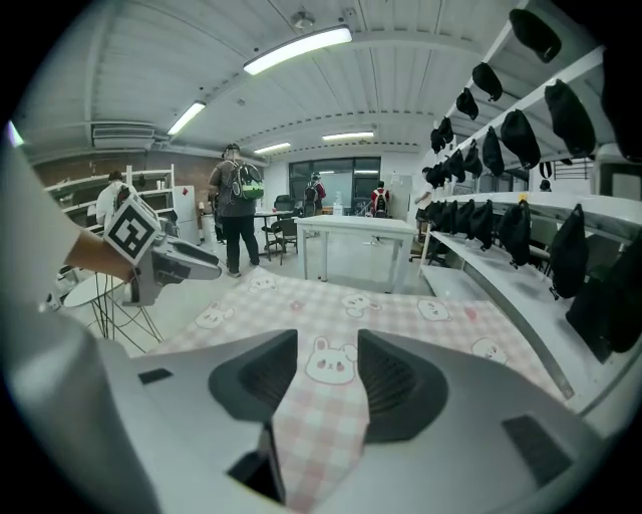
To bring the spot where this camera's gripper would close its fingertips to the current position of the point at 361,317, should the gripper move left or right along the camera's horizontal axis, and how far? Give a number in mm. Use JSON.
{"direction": "right", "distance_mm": 75}

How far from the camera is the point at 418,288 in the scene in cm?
161.1

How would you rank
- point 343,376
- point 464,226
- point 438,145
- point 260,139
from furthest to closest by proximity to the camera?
point 260,139
point 438,145
point 464,226
point 343,376

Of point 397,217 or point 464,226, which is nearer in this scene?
point 464,226

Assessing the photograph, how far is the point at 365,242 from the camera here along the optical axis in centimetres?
331.6

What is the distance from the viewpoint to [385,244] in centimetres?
325.2

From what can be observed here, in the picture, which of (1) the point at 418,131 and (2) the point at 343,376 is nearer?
(2) the point at 343,376

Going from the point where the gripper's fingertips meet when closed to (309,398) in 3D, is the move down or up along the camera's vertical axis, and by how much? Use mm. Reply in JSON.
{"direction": "down", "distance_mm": 123}

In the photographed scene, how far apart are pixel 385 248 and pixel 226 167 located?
2.918 m

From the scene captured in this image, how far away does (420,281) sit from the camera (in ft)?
5.753

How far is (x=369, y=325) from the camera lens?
0.894 ft

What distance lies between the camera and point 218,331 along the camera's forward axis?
237 mm

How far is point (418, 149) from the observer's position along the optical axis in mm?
3378

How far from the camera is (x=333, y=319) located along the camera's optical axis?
289 millimetres

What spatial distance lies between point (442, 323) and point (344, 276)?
5.457ft

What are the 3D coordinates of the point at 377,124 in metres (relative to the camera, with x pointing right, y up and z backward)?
(1.087, 2.962, -2.582)

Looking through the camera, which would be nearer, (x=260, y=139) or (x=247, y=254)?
(x=247, y=254)

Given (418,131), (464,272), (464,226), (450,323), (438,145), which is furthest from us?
(418,131)

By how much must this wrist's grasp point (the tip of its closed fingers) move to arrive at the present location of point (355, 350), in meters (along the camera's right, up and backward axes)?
(0.052, -0.094, -0.116)

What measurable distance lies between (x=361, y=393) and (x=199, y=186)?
5088 mm

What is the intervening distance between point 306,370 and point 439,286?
1.590m

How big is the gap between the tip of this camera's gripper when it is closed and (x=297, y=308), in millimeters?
225

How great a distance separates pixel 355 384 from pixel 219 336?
0.808 feet

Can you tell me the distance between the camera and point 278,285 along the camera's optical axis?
0.397m

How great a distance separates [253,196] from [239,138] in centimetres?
322.4

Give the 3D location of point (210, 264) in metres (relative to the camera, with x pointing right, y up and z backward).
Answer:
(-0.198, -0.007, -0.218)

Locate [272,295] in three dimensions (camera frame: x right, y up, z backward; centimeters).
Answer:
(-13.8, -8.8, -35.8)
